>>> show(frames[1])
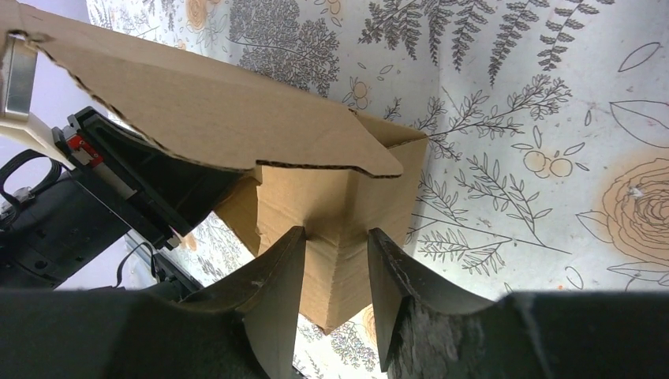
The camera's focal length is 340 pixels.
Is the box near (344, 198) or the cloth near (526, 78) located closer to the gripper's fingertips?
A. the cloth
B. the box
B
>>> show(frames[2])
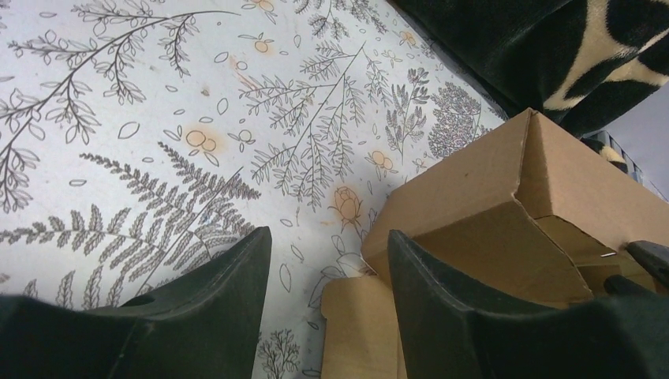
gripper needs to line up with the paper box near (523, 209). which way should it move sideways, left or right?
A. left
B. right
B
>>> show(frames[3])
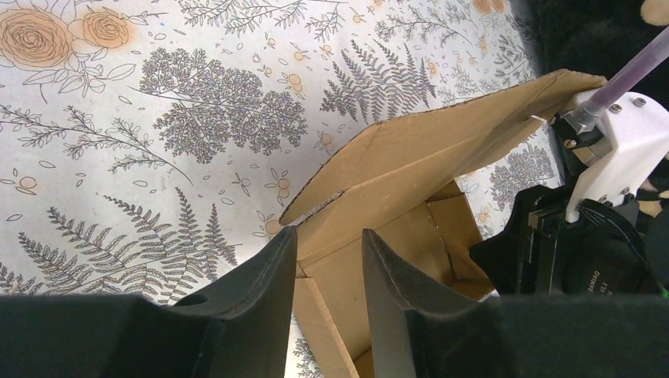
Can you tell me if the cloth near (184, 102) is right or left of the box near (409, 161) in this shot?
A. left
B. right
A
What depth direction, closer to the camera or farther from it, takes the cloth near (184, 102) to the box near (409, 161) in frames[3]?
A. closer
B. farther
A
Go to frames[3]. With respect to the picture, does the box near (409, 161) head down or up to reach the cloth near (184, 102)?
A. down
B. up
B
